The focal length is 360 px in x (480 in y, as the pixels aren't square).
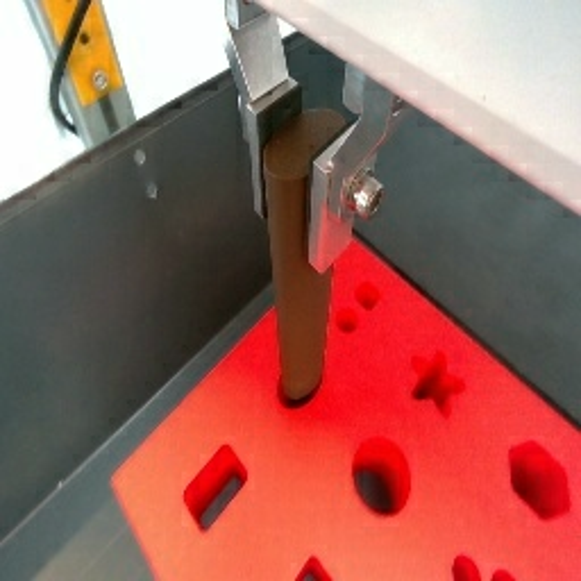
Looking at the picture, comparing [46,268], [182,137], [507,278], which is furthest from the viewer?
[507,278]

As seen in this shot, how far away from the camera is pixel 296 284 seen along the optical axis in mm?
162

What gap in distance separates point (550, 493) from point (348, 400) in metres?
0.132

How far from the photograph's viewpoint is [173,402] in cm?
29.3

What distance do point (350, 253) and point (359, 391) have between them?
9.8 cm

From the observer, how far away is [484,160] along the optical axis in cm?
31.1

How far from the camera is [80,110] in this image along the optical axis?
0.251 m

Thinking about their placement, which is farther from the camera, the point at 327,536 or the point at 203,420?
the point at 203,420

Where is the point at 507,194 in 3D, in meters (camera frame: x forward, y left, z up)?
(0.301, -0.192, 0.062)

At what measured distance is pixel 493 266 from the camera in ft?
1.007

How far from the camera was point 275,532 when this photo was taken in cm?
20.2

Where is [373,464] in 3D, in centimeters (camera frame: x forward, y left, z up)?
(24.7, -6.3, -9.1)

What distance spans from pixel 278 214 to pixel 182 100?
0.501ft

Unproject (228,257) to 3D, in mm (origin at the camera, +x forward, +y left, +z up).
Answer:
(309, 49, 21)

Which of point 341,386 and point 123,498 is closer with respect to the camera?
point 123,498

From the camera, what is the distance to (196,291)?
29.7 centimetres

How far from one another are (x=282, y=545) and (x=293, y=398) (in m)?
0.068

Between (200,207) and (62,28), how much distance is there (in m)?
0.120

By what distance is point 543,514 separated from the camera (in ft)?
0.718

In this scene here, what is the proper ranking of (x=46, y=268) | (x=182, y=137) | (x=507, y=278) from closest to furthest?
(x=46, y=268) → (x=182, y=137) → (x=507, y=278)

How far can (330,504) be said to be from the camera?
20.9 cm

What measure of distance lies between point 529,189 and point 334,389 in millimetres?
210

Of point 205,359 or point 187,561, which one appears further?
point 205,359
